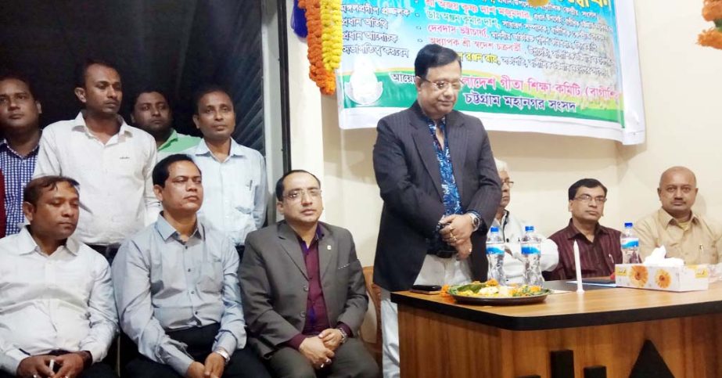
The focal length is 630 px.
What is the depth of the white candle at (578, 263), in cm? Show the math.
Edges: (576, 240), (580, 293)
Physical size ≈ 18.3 cm
Apparent size = sqrt((580 - 576)^2 + (293 - 240)^2) = 53 px
Distance from the camera = focal length * physical size / apparent size = 630 * 18.3 / 53 = 217.5 cm
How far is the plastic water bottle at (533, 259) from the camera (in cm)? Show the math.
Edges: (530, 225), (533, 285)
Physical size ≈ 20.9 cm
Apparent size = sqrt((533 - 530)^2 + (285 - 225)^2) = 60 px
Distance from the camera = focal length * physical size / apparent size = 630 * 20.9 / 60 = 219.4 cm
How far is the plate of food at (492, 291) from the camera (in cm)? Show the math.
Edges: (445, 292), (551, 292)
Physical size ≈ 31.0 cm
Apparent size = 551 - 445 = 106 px
Distance from the camera = focal length * physical size / apparent size = 630 * 31.0 / 106 = 184.2 cm
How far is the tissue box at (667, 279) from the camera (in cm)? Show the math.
Edges: (614, 277), (709, 278)
Physical size ≈ 30.8 cm
Apparent size = sqrt((709 - 614)^2 + (278 - 277)^2) = 95 px
Distance from the camera = focal length * physical size / apparent size = 630 * 30.8 / 95 = 204.3 cm
